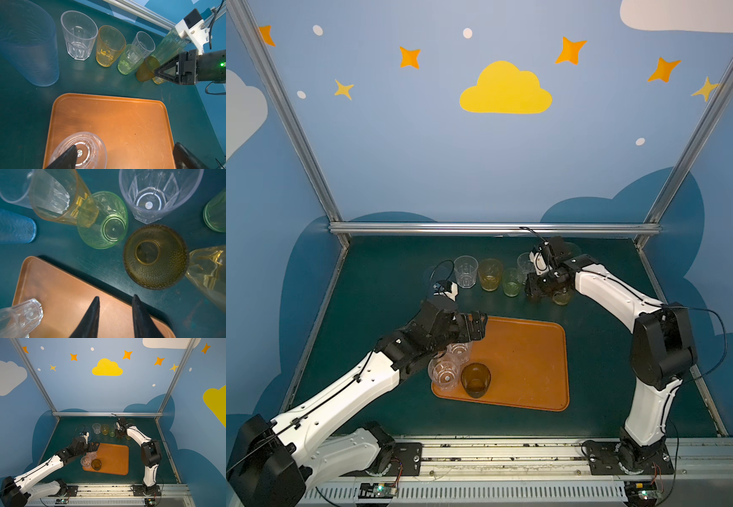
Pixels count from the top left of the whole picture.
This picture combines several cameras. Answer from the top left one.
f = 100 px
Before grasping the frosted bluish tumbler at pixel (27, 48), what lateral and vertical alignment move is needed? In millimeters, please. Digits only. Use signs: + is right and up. -124, 81
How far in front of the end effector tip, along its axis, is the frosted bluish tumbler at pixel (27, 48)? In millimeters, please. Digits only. 75
